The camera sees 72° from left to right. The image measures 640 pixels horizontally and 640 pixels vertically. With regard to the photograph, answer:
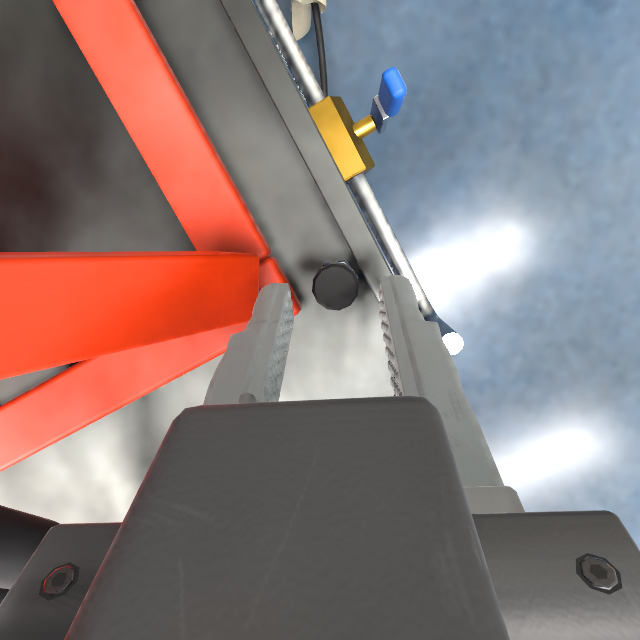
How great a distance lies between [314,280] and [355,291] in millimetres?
17

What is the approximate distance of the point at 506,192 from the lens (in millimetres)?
1055

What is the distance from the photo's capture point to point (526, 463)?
3.856 feet

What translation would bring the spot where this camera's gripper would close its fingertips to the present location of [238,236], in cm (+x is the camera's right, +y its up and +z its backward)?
(-4.3, 3.0, -2.9)

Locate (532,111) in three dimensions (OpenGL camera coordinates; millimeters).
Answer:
(496, 487, -1019)

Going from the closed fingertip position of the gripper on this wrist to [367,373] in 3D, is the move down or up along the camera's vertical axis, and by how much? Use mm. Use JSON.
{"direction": "down", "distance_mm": 35}

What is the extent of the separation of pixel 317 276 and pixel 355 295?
0.02m

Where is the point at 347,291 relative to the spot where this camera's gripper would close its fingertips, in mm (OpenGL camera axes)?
(5, 3, -5)

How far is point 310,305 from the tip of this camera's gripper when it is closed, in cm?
4.6

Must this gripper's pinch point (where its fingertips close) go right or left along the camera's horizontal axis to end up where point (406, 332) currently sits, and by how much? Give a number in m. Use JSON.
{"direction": "right", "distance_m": 0.019}

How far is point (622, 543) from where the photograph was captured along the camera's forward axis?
55mm

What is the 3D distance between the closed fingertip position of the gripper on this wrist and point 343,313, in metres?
0.04

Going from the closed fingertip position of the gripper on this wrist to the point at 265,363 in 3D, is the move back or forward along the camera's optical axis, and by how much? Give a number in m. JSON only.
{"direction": "back", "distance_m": 0.051}

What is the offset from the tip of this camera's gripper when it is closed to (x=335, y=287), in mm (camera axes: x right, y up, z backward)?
(0, 5, -5)

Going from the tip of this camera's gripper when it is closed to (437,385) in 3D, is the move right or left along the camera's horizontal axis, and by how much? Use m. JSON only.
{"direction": "right", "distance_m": 0.021}

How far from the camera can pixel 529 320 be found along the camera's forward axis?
1106 millimetres

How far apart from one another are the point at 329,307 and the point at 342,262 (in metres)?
0.03

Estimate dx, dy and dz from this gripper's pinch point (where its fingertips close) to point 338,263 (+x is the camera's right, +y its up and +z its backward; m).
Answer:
(0.002, 0.015, -0.010)

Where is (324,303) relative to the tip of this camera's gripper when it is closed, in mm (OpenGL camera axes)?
(-4, -1, -6)

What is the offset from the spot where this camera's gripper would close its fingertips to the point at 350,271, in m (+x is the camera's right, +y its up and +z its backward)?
(0.006, 0.011, -0.004)
